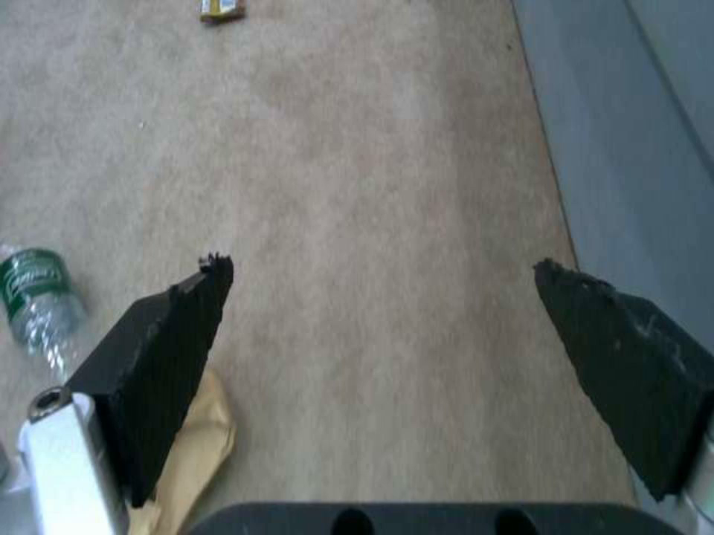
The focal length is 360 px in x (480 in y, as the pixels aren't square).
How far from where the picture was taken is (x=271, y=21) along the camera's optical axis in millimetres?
615

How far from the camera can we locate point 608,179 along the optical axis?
0.319 m

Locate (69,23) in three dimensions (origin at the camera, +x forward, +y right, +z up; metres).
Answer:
(0.659, -0.528, 0.338)

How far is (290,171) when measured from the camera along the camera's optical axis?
1.566 ft

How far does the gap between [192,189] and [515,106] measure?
44.2 centimetres

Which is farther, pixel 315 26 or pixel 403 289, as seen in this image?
pixel 315 26

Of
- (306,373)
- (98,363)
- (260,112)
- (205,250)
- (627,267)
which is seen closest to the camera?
(98,363)

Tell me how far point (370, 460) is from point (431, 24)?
0.502 meters

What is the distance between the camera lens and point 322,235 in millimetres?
433

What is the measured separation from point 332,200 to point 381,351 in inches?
6.34

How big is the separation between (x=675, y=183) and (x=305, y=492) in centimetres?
33.2

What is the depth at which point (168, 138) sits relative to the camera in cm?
52.0

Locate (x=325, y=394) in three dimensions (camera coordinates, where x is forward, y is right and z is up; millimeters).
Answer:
(358, -32, -93)

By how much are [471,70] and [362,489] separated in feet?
1.468

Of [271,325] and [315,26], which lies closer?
[271,325]

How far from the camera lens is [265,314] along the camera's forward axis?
1.304ft

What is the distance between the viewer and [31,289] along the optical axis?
35.9cm

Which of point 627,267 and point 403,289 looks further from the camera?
point 403,289

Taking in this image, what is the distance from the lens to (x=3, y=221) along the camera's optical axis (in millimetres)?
478

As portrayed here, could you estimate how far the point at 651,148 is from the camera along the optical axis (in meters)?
0.255

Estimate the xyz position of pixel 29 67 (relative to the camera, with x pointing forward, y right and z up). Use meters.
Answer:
(0.612, -0.557, 0.256)

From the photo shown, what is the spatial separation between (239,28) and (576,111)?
1.720 ft

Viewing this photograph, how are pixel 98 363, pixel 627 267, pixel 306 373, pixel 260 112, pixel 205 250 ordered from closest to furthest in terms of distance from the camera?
pixel 98 363 < pixel 627 267 < pixel 306 373 < pixel 205 250 < pixel 260 112
